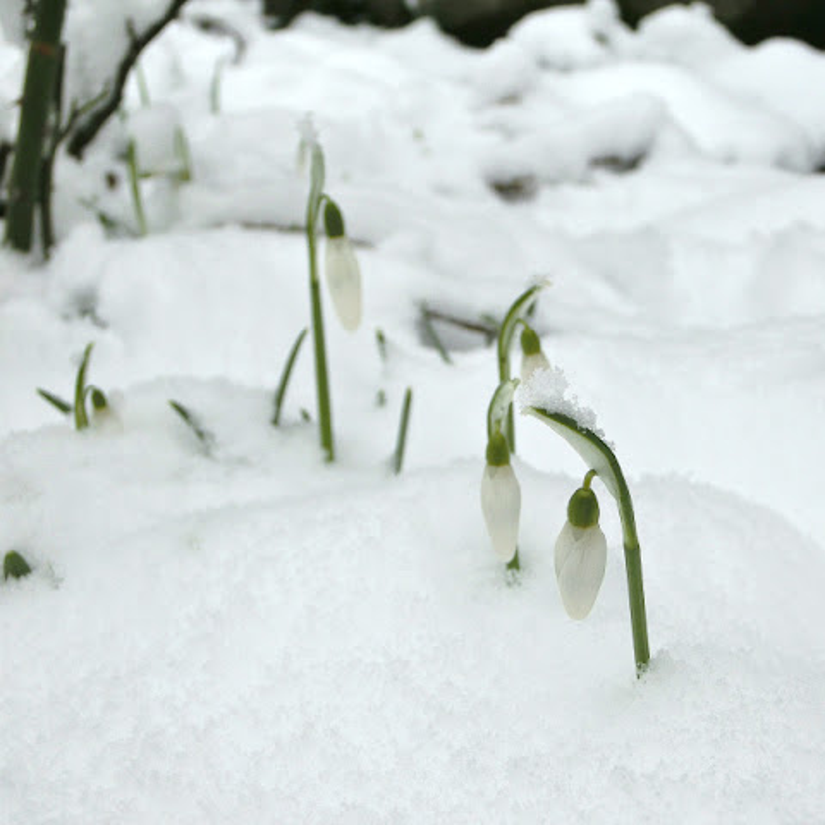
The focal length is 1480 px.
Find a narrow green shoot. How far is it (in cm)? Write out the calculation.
Position in the image: (317, 296)
Opposite edges: (310, 138), (327, 461)
Apparent span = √((327 − 310)² + (461 − 138)²) = 323 px
Physical span ≈ 9.3 cm
Depth = focal length × physical span / apparent span = 1480 × 9.3 / 323 = 42.6 cm
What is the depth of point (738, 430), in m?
0.467
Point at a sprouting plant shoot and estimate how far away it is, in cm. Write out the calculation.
Position in the image: (334, 275)
Opposite edges: (306, 121), (334, 458)
Apparent span = √((334 − 306)² + (458 − 121)²) = 338 px
Physical span ≈ 9.4 cm
Depth = focal length × physical span / apparent span = 1480 × 9.4 / 338 = 41.2 cm
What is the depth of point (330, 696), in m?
0.337
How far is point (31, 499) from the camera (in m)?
0.400
